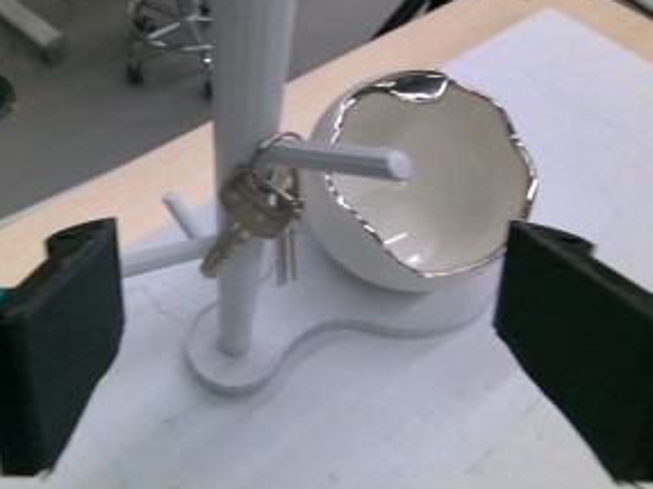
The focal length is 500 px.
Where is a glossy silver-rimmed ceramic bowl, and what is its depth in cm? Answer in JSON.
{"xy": [412, 233], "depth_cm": 34.7}
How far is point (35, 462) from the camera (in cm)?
7.0
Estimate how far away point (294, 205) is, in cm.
14.9
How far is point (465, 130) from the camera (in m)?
0.313
